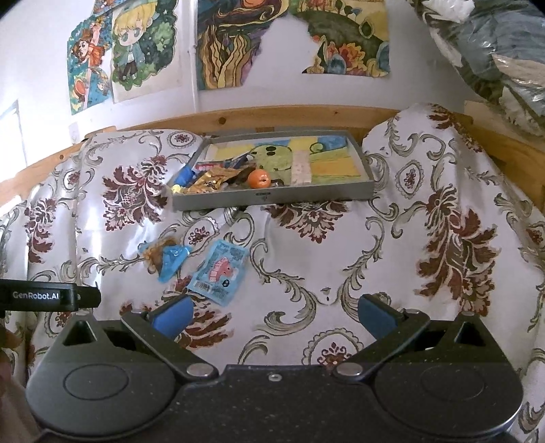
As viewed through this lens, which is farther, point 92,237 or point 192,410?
point 92,237

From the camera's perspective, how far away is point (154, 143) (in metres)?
0.504

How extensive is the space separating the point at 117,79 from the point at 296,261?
799mm

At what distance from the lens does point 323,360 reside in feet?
0.732

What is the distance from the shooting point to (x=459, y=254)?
0.219 meters

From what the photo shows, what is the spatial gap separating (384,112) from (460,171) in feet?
1.048

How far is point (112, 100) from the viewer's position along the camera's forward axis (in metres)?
0.629

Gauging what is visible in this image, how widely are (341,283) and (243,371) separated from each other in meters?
0.282

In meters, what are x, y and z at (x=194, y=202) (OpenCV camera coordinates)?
(-0.144, -0.057, 0.434)

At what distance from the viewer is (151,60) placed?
562 millimetres

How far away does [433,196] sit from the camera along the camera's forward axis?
305 mm

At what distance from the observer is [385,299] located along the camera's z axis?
10.85 inches

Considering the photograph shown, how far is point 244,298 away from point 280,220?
14.0 centimetres

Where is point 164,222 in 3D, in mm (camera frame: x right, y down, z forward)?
(-208, -23, 446)

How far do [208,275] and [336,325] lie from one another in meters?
0.184

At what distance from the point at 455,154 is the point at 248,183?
0.339 metres

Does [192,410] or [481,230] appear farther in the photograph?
[481,230]

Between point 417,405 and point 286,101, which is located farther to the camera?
point 286,101

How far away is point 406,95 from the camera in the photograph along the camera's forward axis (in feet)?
1.831

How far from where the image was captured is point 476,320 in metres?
0.066

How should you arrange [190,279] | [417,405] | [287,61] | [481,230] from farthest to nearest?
[287,61], [190,279], [481,230], [417,405]

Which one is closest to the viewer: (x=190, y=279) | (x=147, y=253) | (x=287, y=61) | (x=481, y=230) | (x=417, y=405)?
(x=417, y=405)

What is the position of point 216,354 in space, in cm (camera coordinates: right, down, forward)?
(-6.0, 12.1, 23.3)
